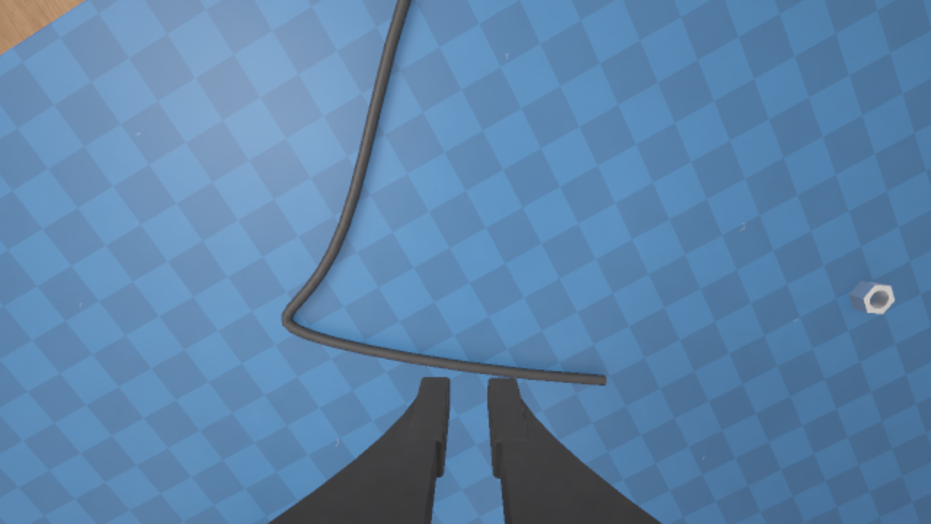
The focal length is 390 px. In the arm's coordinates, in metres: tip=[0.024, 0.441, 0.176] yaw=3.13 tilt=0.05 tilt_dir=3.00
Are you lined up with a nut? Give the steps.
Nut: at (877, 299)
Where the gripper would land: (460, 292)
Error right in the picture ≈ 0.239 m
Error up in the picture ≈ -0.005 m
Picture right, in the arm's axes = (cos(yaw), sin(yaw)) = (cos(3.13), sin(3.13)) = (-1.000, 0.012)
Picture up, in the arm's axes = (-sin(yaw), cos(yaw)) = (-0.012, -1.000)
Move = error right × picture right + error up × picture up = 0.239 × (-1.000, 0.012) + (-0.005) × (-0.012, -1.000) = (-0.239, 0.008) m
New position = tip + move = (0.024, 0.441) + (-0.239, 0.008) = (-0.215, 0.449) m
Distance to move = √((-0.239)² + 0.008²) = 0.239 m
Lined up (within 0.02 m)? 0.239 ≥ 0.02, so no
